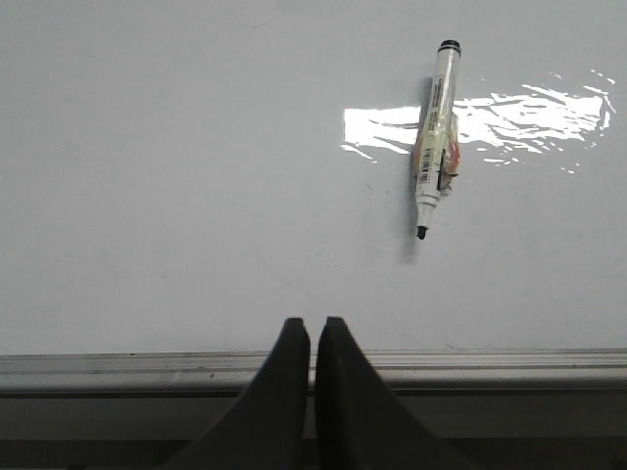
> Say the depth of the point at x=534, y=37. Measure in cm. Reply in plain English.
I'd say 34.7 cm.
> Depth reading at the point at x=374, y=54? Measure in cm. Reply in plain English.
Roughly 34.6 cm from the viewpoint.
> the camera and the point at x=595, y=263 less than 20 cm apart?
No.
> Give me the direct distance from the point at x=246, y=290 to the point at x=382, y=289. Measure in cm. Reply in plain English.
Estimated: 8.4 cm.
